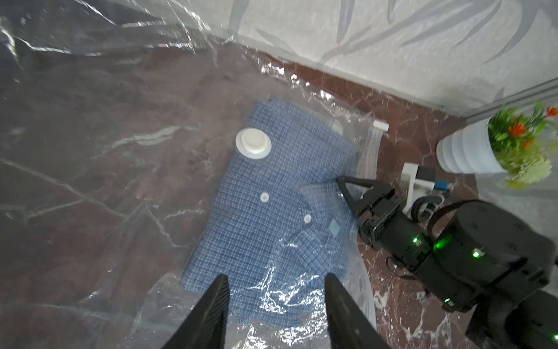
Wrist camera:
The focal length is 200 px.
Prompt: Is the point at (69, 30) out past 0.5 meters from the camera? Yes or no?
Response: No.

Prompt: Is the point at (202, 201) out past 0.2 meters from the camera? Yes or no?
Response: Yes.

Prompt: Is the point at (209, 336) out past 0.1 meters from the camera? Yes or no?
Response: No.

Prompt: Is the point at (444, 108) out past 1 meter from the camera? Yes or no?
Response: No.

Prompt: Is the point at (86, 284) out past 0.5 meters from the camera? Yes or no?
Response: No.

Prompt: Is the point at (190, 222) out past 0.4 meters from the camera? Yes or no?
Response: No.

